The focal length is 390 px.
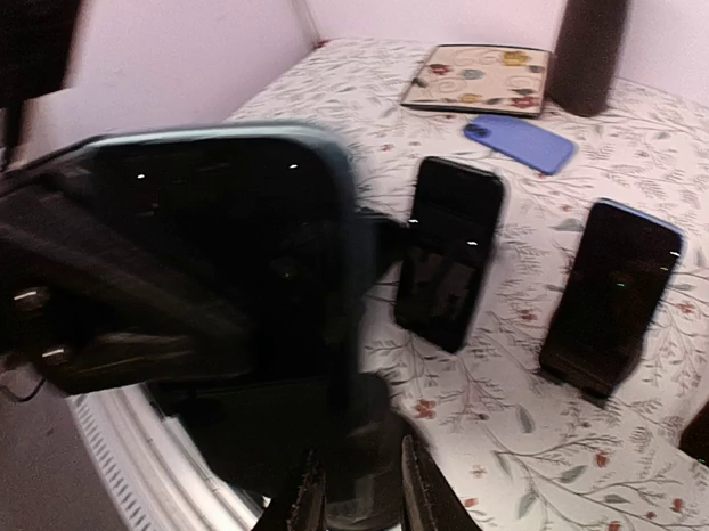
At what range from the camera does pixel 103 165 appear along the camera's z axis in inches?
2.87

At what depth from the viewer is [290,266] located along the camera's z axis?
0.245ft

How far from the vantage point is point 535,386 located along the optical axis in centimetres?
28.4

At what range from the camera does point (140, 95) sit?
2.069 ft

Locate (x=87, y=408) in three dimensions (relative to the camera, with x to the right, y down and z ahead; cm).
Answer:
(-34.9, 18.7, 40.0)

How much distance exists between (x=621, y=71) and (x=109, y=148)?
67.8 centimetres

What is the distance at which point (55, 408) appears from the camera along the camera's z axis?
1.361ft

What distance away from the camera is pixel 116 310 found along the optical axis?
3.34 inches

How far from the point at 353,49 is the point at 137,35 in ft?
1.483

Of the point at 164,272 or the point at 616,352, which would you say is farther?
the point at 616,352

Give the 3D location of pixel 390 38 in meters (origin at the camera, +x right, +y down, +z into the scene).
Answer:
(0.077, -0.488, 0.734)

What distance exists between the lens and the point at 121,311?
85mm

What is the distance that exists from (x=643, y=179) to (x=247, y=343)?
469 mm

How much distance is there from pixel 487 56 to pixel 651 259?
518mm

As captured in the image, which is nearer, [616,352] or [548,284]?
[616,352]

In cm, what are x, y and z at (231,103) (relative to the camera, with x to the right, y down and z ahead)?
(-27.6, -36.5, 79.3)

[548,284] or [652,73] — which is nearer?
[548,284]

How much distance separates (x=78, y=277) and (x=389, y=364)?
0.291m

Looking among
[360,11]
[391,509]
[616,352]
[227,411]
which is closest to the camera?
[227,411]

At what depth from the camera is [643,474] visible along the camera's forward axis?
211 millimetres

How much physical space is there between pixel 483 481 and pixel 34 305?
29.7cm

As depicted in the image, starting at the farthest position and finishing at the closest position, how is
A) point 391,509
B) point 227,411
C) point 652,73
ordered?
1. point 652,73
2. point 391,509
3. point 227,411

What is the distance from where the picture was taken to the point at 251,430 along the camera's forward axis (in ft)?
0.363
